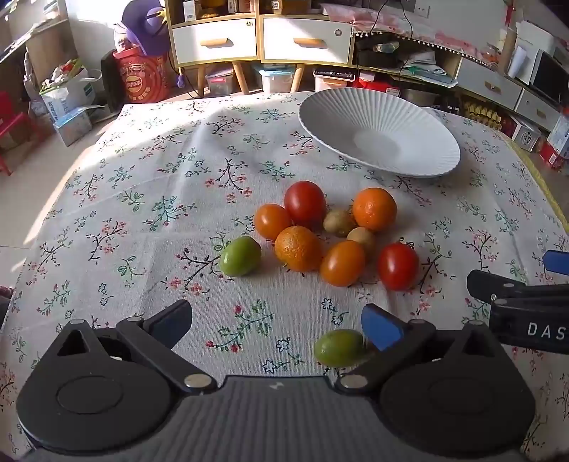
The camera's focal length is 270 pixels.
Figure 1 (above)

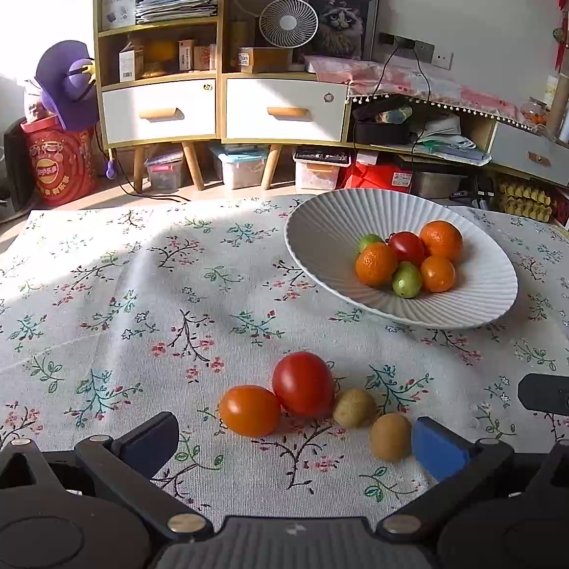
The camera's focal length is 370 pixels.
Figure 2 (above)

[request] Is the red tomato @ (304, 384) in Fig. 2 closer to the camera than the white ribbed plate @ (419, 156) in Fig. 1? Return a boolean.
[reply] True
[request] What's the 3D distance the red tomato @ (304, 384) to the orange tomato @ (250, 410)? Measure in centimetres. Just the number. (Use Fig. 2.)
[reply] 3.2
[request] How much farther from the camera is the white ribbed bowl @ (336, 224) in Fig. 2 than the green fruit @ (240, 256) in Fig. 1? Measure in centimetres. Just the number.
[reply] 13.1
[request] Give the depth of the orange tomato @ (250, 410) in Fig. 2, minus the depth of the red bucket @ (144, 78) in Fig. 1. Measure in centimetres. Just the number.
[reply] -75.2
